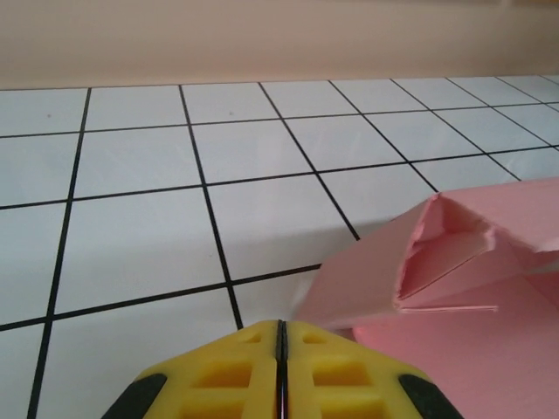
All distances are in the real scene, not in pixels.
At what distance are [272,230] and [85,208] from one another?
138 millimetres

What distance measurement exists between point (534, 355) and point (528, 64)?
0.610 metres

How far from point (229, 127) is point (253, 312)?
216mm

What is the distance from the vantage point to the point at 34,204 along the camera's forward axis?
0.815 ft

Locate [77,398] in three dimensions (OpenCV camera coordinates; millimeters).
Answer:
(-94, 87, 160)

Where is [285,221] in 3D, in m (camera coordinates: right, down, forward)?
(0.005, 0.007, 0.262)

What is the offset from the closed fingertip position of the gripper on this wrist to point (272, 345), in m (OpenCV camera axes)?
(-0.003, -0.005, -0.018)

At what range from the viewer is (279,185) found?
0.960 ft

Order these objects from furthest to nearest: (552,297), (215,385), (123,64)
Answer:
(123,64) > (552,297) > (215,385)

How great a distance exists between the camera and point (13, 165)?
0.915 feet

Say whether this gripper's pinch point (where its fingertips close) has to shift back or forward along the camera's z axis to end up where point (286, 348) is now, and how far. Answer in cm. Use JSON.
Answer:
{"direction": "back", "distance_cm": 1.7}

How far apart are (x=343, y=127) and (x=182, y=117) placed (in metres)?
0.174

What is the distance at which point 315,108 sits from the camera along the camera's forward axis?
1.333 feet

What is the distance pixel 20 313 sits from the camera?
18.7cm

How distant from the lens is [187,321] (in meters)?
0.194

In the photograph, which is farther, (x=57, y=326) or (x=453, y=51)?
(x=453, y=51)

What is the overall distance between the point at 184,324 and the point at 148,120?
0.236m

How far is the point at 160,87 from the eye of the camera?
407 mm

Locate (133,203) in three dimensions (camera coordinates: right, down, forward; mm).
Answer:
(-109, -6, 259)

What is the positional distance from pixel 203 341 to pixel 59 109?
30.1 cm

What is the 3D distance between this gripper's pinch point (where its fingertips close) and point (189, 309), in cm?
12.1

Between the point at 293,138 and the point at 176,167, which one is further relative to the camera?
the point at 293,138

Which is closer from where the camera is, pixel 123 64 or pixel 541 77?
pixel 123 64

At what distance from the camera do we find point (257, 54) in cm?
45.7

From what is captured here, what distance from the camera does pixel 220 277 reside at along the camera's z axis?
8.60 inches

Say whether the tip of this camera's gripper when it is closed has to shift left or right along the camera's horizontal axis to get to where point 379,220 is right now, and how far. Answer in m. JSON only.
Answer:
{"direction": "right", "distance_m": 0.079}

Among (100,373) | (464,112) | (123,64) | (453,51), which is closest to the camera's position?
(100,373)
